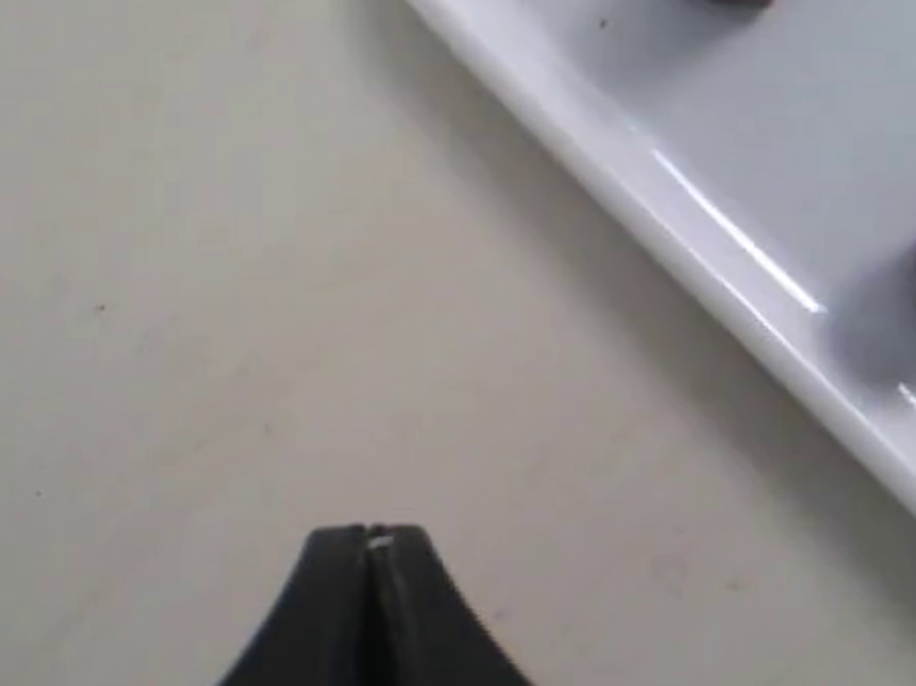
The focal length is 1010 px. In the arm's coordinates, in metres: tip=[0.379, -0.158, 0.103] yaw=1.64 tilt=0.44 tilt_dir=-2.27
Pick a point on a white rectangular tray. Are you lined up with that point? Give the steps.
White rectangular tray: pixel (781, 148)
Where the gripper would land: (535, 438)
Error right in the picture ≈ 0.052 m
Error up in the picture ≈ 0.066 m
Picture right, in the arm's axes = (cos(yaw), sin(yaw)) = (cos(1.64), sin(1.64)) = (-0.069, 0.998)
Picture up, in the arm's axes = (-sin(yaw), cos(yaw)) = (-0.998, -0.069)
Move = error right × picture right + error up × picture up = 0.052 × (-0.069, 0.998) + 0.066 × (-0.998, -0.069) = (-0.069, 0.047) m
Goal = tip + move = (0.379, -0.158) + (-0.069, 0.047) = (0.310, -0.111) m
Length of the move = √((-0.069)² + 0.047²) = 0.083 m
Lined up (within 0.02 m)? 0.083 ≥ 0.02, so no
